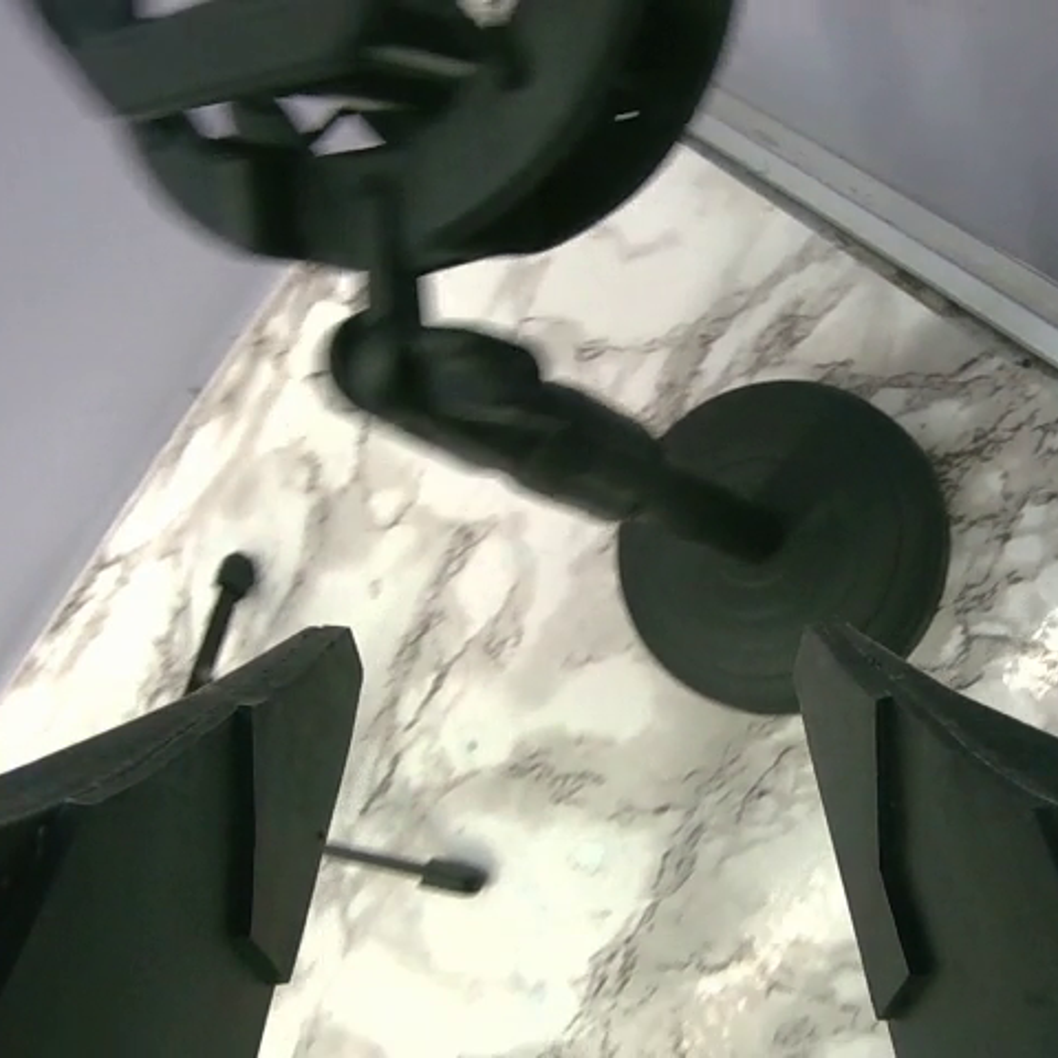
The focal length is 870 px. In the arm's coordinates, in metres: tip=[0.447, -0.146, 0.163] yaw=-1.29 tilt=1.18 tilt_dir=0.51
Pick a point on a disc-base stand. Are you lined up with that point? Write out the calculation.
Disc-base stand: at (790, 543)
Where the gripper would land if lowered vertically: (822, 695)
Error right in the image ≈ -0.002 m
Error up in the image ≈ 0.046 m
Image right, in the arm's axes = (cos(yaw), sin(yaw)) = (cos(-1.29), sin(-1.29)) = (0.277, -0.961)
Image up, in the arm's axes = (-sin(yaw), cos(yaw)) = (0.961, 0.277)
Move = error right × image right + error up × image up = -0.002 × (0.277, -0.961) + 0.046 × (0.961, 0.277) = (0.044, 0.015) m
New position = tip + move = (0.447, -0.146) + (0.044, 0.015) = (0.491, -0.131) m
Length of the move = √(0.044² + 0.015²) = 0.046 m
Lined up (within 0.02 m)? 0.046 ≥ 0.02, so no
